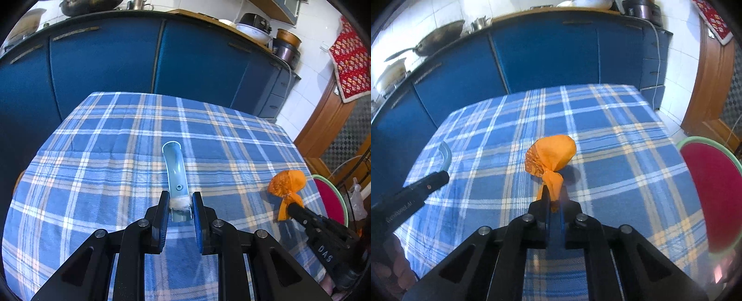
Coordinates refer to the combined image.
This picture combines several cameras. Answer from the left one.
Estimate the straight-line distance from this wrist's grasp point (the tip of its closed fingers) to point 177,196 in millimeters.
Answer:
8

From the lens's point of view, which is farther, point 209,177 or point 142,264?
point 209,177

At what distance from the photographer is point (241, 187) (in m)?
0.186

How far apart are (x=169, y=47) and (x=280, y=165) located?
49.2 cm

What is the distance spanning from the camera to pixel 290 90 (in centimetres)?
92.2

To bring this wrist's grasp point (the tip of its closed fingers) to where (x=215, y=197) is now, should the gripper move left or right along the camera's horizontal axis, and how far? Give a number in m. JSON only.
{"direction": "right", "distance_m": 0.041}

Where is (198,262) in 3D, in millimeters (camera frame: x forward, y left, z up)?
(115, -16, -103)

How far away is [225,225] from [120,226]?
0.105 meters

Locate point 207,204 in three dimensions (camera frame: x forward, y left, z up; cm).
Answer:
(16.1, -2.9, -5.4)

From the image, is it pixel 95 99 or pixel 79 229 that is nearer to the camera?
pixel 79 229

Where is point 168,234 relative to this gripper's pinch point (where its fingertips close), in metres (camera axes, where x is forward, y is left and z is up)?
(0.000, 0.014, -0.043)

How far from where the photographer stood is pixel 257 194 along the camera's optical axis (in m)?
0.181

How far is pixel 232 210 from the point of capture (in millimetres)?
160

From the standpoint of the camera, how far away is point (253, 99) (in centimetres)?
81.3

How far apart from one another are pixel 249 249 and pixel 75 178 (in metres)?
0.195

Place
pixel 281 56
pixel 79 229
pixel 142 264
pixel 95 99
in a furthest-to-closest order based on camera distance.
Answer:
pixel 281 56 → pixel 95 99 → pixel 79 229 → pixel 142 264

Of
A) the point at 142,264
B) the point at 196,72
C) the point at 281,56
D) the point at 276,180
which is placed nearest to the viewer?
the point at 142,264

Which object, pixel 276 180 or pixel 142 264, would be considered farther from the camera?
pixel 276 180

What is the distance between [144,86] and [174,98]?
0.765 feet

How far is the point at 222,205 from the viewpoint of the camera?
163 mm

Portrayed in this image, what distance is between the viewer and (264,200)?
176mm

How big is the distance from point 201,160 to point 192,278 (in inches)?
6.14

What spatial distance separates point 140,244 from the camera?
0.201 feet

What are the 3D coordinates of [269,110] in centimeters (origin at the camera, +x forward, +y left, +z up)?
(100.4, -74.1, 40.7)

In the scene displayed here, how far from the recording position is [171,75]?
0.483 m

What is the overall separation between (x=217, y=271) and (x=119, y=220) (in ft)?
0.378

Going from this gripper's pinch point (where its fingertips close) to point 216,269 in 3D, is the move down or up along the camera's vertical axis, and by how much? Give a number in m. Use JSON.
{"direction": "down", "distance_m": 0.078}
